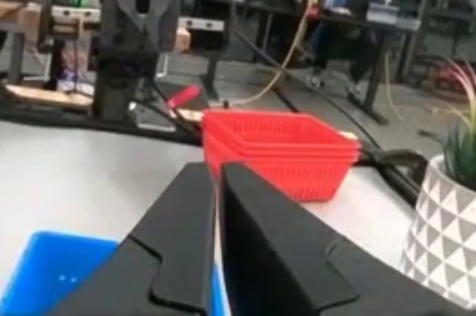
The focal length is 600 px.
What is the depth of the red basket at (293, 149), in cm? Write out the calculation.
Actual span ≈ 16.7 cm
Edge pixels: (201, 128), (348, 170)
Span in the image = √((348 − 201)² + (170 − 128)²) = 153 px
Distance = focal length × actual span ÷ span in the image = 600 × 16.7 ÷ 153 = 65.5 cm
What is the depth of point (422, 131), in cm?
418.0
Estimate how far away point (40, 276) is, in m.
0.347
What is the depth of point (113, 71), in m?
0.756
